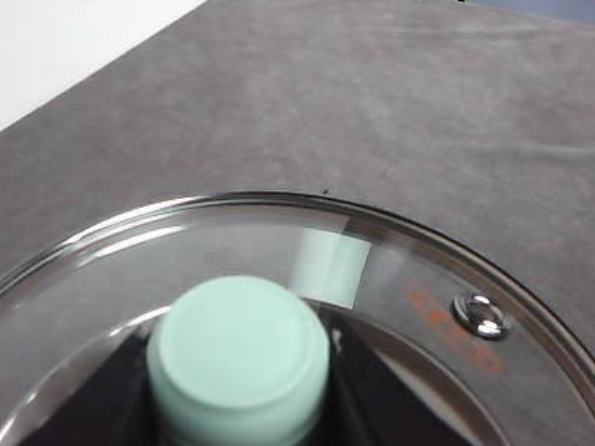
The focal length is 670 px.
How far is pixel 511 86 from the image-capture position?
24.49 inches

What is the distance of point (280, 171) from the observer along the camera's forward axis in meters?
0.528

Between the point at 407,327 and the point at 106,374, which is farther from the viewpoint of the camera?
the point at 407,327

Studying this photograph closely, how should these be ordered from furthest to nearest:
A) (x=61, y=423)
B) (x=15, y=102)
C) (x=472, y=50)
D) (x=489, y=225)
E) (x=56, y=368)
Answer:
(x=472, y=50), (x=15, y=102), (x=489, y=225), (x=56, y=368), (x=61, y=423)

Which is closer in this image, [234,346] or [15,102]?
[234,346]

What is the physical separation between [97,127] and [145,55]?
0.137m

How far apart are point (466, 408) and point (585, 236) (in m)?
0.330

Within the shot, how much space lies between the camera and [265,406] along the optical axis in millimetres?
100

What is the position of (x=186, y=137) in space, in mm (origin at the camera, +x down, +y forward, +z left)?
(-73, 561, 95)

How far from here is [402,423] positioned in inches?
3.46

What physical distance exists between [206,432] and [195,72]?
0.578 metres

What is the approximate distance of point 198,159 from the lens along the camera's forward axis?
0.539 meters

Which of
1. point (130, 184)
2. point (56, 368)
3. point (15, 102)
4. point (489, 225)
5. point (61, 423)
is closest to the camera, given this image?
point (61, 423)

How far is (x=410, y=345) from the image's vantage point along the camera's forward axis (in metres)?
0.190

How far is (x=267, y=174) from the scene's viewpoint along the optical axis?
52.5 centimetres

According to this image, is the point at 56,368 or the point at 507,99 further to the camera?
the point at 507,99

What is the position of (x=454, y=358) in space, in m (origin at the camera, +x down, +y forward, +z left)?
(0.036, 0.186, -0.041)

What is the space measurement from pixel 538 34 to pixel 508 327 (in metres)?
0.596

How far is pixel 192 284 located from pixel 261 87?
0.461 meters

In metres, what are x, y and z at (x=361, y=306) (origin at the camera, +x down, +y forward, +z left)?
(0.024, 0.192, -0.018)

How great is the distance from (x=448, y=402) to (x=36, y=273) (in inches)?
4.50

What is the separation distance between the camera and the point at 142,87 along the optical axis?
0.624m

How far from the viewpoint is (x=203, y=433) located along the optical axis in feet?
0.330
